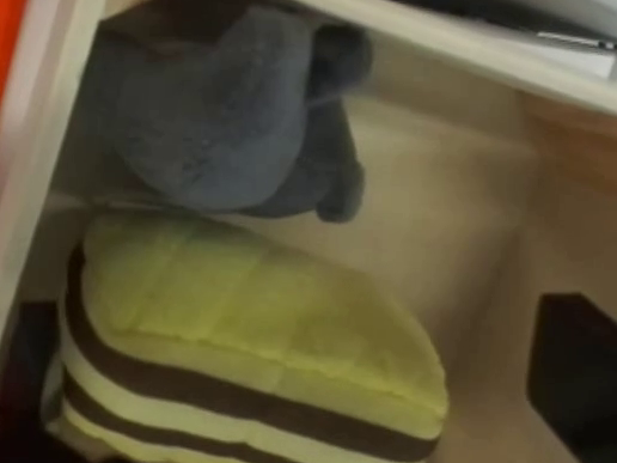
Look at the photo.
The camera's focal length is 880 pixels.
Operator: Tell me the distance from the viewpoint to the spot at pixel x=566, y=152. In centimeters, please. Roughly is fine.
Robot: 22
Operator: Pick the farther one: the spot at pixel x=590, y=35 or the yellow plushy located at x=258, y=348.
Robot: spot at pixel x=590, y=35
Operator: How far back from the spot at pixel x=374, y=7 is the spot at pixel x=407, y=71 along the optical axis (centimeters)? Roughly is fine.
Robot: 6
Operator: What's the z-distance of the spot at pixel x=366, y=255 from the camera (centimeters)? Roughly is fine.
Robot: 23
